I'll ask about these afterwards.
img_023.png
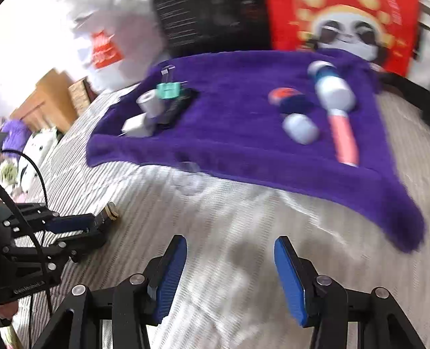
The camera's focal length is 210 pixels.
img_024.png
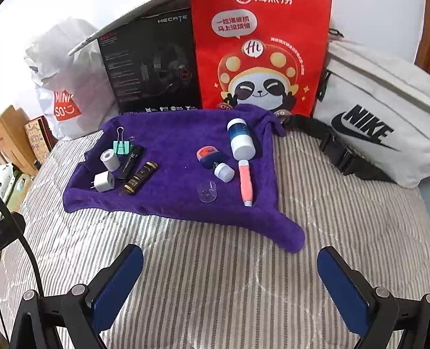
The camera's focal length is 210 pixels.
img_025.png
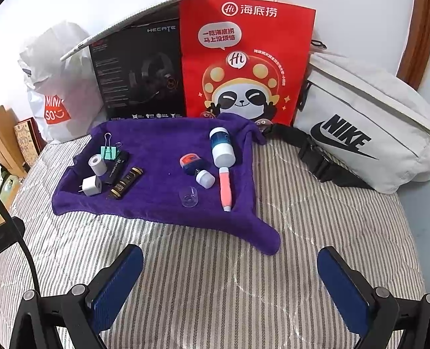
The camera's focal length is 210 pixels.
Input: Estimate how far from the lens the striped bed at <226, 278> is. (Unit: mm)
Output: 237 mm.
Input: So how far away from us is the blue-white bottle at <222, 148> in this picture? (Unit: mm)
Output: 338 mm.
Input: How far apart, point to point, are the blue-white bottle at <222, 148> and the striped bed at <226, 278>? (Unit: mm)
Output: 202 mm.
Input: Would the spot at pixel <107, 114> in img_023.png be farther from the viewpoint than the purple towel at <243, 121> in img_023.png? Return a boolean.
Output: True
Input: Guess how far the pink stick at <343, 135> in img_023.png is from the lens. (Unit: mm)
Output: 163 mm.
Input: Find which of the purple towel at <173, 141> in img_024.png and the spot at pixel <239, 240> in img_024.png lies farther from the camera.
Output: The purple towel at <173, 141> in img_024.png.
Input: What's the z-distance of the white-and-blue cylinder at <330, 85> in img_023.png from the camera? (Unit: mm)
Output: 180 mm.
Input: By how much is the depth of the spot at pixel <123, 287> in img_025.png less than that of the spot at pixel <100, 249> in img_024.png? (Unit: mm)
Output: 180 mm.
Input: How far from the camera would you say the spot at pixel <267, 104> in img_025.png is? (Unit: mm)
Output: 389 mm.
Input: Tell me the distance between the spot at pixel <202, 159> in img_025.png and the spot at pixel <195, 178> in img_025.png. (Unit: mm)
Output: 47 mm.
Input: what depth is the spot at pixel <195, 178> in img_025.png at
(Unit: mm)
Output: 342 mm.
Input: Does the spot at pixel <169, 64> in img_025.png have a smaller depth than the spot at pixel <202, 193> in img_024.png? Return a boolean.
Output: False
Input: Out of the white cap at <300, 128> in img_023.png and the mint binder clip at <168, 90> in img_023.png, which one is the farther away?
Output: The mint binder clip.
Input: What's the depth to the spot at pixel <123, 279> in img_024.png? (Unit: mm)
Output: 82 mm.
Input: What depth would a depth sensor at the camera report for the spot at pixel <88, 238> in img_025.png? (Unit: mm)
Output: 275 mm.
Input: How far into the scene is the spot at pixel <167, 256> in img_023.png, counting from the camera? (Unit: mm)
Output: 94 mm.
